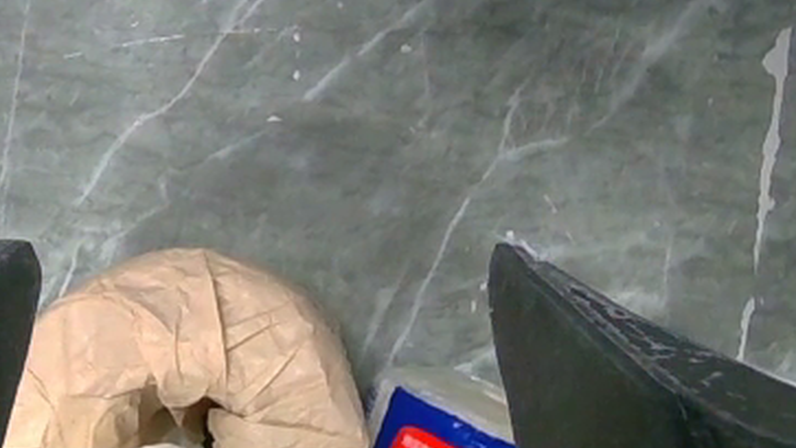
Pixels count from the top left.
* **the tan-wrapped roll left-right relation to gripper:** left
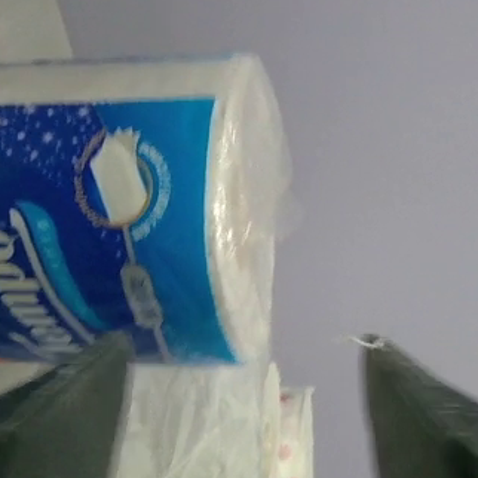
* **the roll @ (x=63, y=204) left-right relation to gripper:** left
